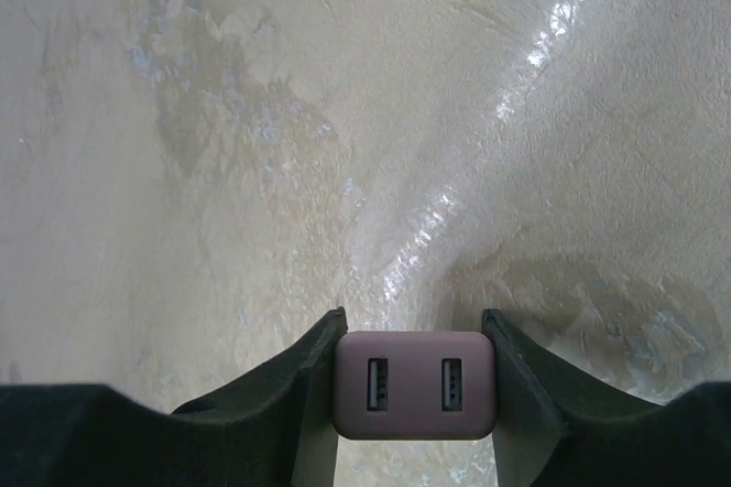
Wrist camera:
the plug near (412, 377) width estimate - 2.4 centimeters
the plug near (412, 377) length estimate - 3.8 centimeters
